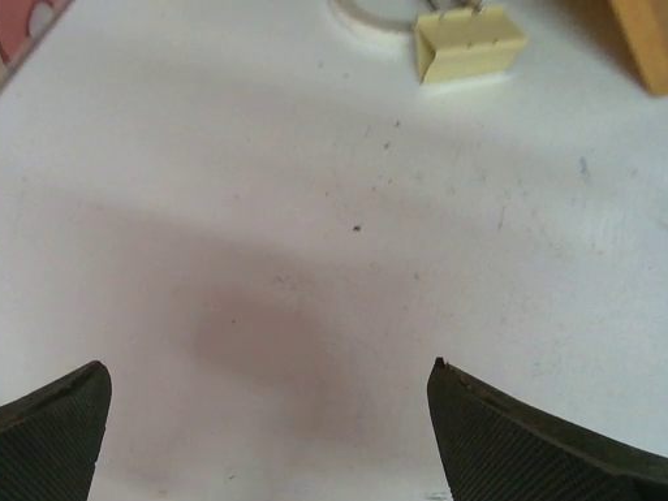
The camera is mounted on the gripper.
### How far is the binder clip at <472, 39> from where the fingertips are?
8.8 inches

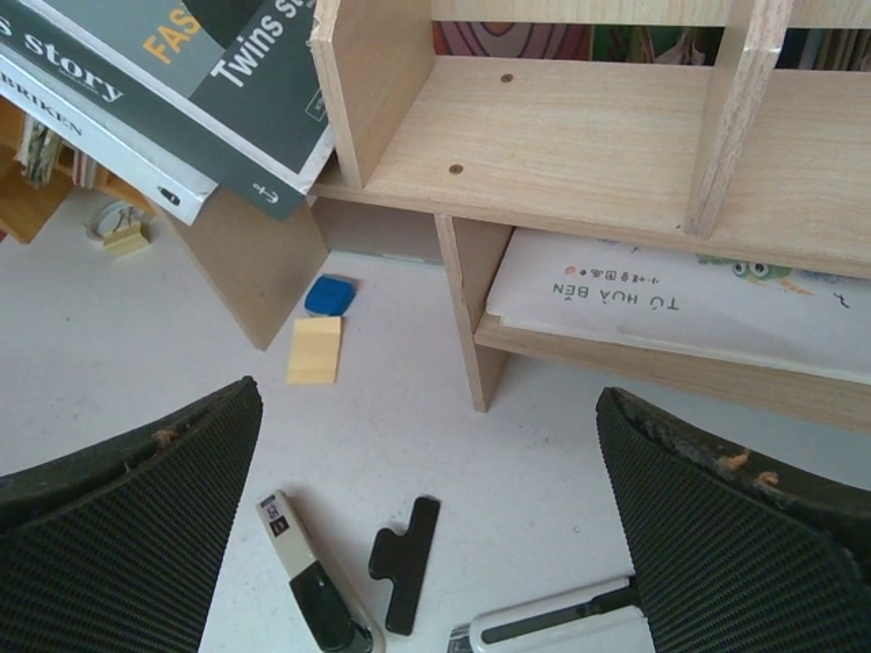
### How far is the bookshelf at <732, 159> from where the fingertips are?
6.4 inches

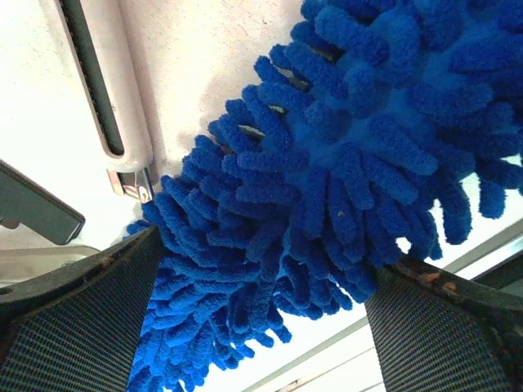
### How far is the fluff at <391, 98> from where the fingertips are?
3.2 inches

